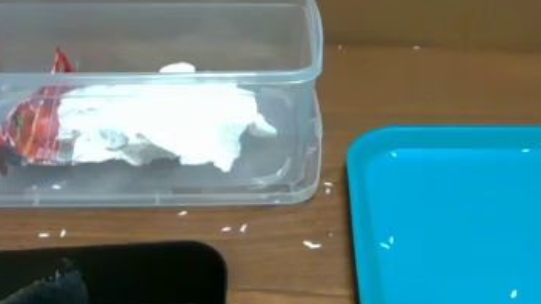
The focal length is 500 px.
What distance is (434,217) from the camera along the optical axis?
1.138 ft

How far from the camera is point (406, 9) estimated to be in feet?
1.881

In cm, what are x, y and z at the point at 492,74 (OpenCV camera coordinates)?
(25.0, -8.7, 53.3)

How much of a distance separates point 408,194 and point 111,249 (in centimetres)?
20.7

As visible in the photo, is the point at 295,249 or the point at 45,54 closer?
the point at 295,249

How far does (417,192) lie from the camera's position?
370 mm

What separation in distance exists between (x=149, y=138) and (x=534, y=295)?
0.268 m

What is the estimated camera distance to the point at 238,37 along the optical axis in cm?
48.2

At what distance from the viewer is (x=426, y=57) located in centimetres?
57.6

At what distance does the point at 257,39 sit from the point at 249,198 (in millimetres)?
182

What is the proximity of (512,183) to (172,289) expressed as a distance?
10.25 inches

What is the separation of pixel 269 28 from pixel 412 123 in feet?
0.534

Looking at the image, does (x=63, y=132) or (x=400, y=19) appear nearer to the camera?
(x=63, y=132)

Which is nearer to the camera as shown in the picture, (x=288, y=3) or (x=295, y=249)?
(x=295, y=249)

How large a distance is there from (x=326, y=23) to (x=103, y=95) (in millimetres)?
342

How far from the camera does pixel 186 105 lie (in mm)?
339

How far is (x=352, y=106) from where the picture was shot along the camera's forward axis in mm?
484

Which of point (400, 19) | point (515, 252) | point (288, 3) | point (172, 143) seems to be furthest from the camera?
point (400, 19)

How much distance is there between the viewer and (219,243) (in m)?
0.340

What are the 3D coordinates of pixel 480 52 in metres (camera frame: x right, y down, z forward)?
(0.257, -0.121, 0.581)

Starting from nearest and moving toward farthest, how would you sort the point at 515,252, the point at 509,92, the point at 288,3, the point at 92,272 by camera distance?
the point at 92,272 < the point at 515,252 < the point at 288,3 < the point at 509,92

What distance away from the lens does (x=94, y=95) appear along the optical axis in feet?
1.074

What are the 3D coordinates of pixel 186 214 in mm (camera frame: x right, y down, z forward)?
(-58, 43, 364)
